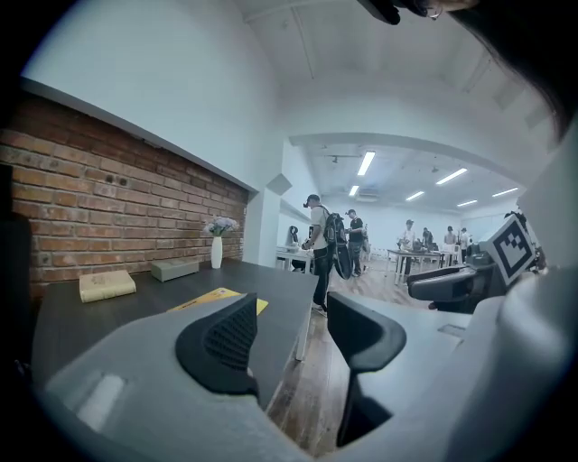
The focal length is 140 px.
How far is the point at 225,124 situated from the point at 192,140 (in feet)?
1.04

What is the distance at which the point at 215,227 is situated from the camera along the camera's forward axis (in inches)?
30.85

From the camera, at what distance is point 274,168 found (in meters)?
1.31

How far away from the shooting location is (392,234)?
457.1cm

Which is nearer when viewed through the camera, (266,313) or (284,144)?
(266,313)

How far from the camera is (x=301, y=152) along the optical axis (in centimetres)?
278.0

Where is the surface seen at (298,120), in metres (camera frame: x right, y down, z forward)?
(0.086, -1.303, 1.400)

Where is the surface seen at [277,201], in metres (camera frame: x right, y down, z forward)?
(-0.168, -0.326, 1.661)

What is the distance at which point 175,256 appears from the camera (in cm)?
68.5

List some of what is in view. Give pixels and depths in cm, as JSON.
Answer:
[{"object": "grey box", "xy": [173, 270], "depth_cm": 53.2}, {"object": "white vase", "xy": [218, 248], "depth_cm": 82.8}]

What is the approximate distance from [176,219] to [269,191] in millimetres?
947

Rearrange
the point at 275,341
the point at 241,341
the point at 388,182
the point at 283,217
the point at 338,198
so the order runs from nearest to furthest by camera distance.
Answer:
the point at 241,341
the point at 275,341
the point at 283,217
the point at 388,182
the point at 338,198

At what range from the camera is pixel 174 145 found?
19.66 inches

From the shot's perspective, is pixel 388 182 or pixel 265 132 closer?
pixel 265 132

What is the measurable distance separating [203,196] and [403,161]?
14.538ft

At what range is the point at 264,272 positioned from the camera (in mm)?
885

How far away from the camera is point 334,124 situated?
49.93 inches

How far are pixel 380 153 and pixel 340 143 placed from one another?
2.29m
